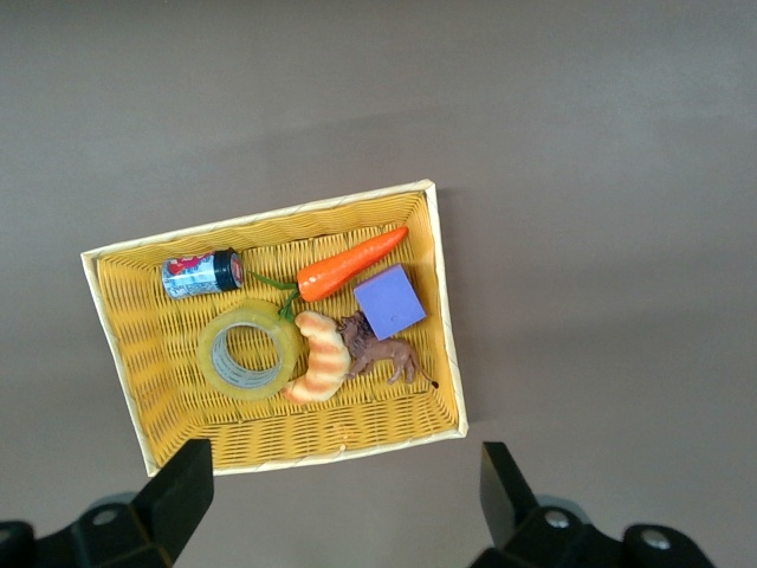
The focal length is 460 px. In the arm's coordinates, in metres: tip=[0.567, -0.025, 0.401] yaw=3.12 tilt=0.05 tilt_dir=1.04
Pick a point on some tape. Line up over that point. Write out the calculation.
Tape: at (240, 383)
Going straight down, the gripper lands at: (376, 290)
Error right in the image: about -0.162 m
Error up in the image: about -0.115 m
Image right, in the arm's axes = (cos(yaw), sin(yaw)) = (cos(3.12), sin(3.12)) = (-1.000, 0.022)
Image up, in the arm's axes = (-sin(yaw), cos(yaw)) = (-0.022, -1.000)
Move = error right * image right + error up * image up = -0.162 * (-1.000, 0.022) + (-0.115) * (-0.022, -1.000) = (0.165, 0.111) m
Target = tip + move = (0.567, -0.025) + (0.165, 0.111) = (0.732, 0.086) m
Distance to move = sqrt(0.165^2 + 0.111^2) = 0.199 m
Lined up before the move (within 0.02 m)? 0.199 >= 0.02, so no
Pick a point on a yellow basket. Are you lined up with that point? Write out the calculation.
Yellow basket: at (371, 417)
Going straight down, the gripper lands at: (376, 290)
Error right in the image: about -0.008 m
Error up in the image: about -0.166 m
Image right, in the arm's axes = (cos(yaw), sin(yaw)) = (cos(3.12), sin(3.12)) = (-1.000, 0.022)
Image up, in the arm's axes = (-sin(yaw), cos(yaw)) = (-0.022, -1.000)
Move = error right * image right + error up * image up = -0.008 * (-1.000, 0.022) + (-0.166) * (-0.022, -1.000) = (0.012, 0.166) m
Target = tip + move = (0.567, -0.025) + (0.012, 0.166) = (0.579, 0.141) m
Distance to move = sqrt(0.012^2 + 0.166^2) = 0.166 m
Lined up (within 0.02 m)? 0.166 >= 0.02, so no
